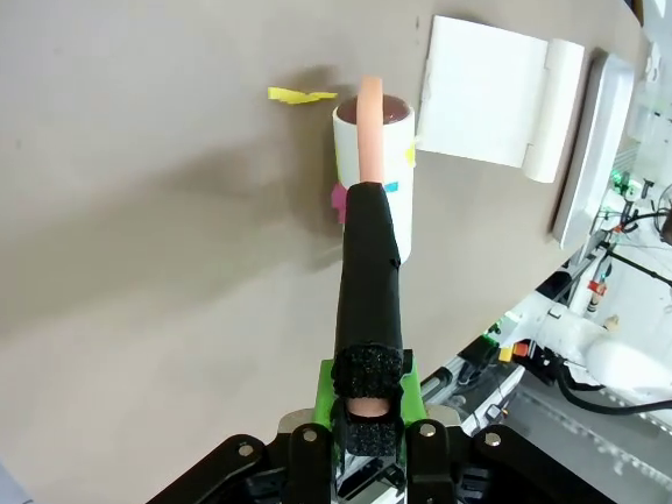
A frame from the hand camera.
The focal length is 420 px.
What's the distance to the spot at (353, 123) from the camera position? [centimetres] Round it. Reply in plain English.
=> The distance between the lens and the spot at (353, 123) is 21 cm.
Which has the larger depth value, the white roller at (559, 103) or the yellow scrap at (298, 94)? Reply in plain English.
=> Of the white roller at (559, 103) and the yellow scrap at (298, 94), the more remote from the camera is the white roller.
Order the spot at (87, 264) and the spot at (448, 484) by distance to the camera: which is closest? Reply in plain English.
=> Comparing the spot at (87, 264) with the spot at (448, 484), the nearer to the camera is the spot at (448, 484).
